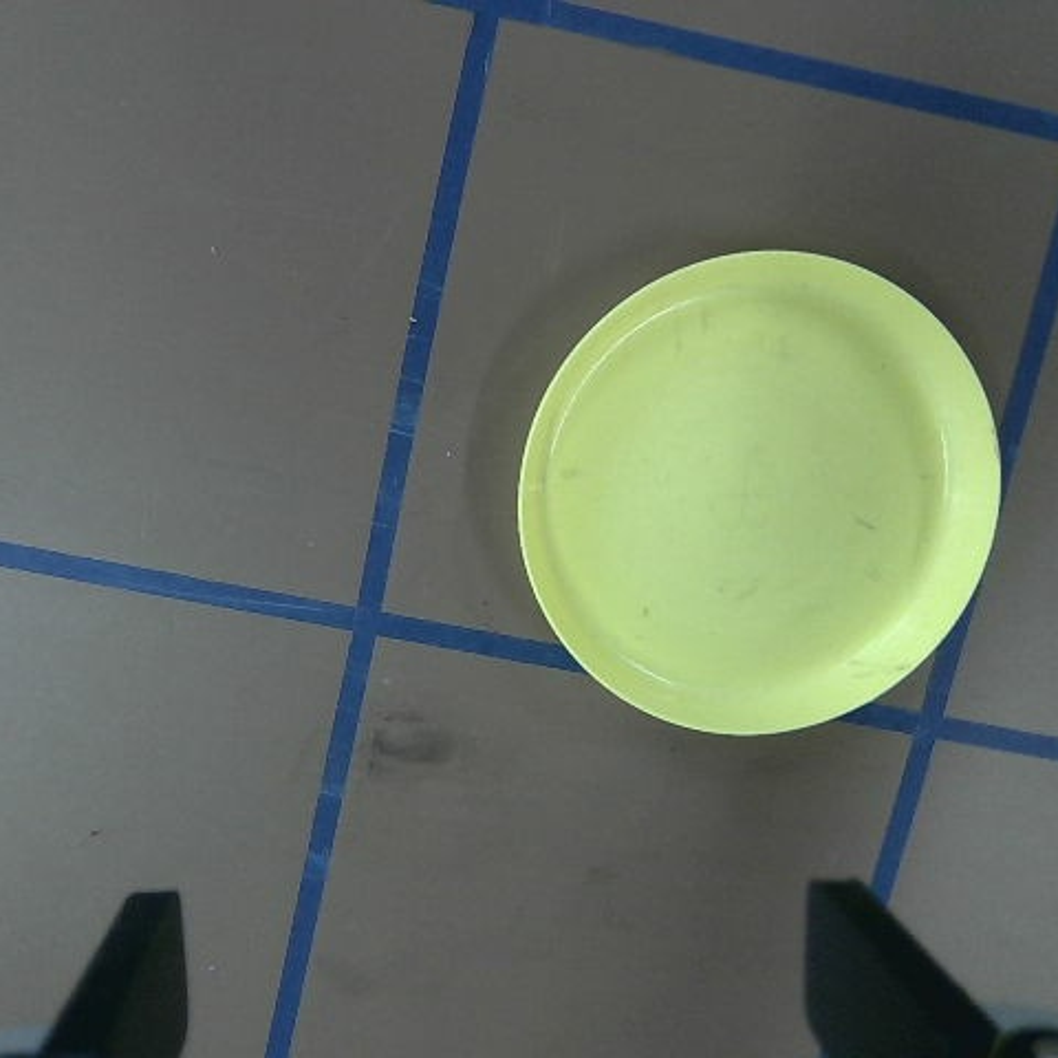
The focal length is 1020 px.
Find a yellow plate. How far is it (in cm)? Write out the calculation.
Pixel: (761, 483)
Edges: (541, 601), (977, 383)
Apparent span = √((977 − 541)² + (601 − 383)²) = 487 px
Real span ≈ 18.4 cm
Depth = focal length × real span ÷ apparent span = 1020 × 18.4 ÷ 487 = 38.5 cm
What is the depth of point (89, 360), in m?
0.389
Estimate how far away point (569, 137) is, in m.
0.381
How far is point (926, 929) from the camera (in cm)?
43.8
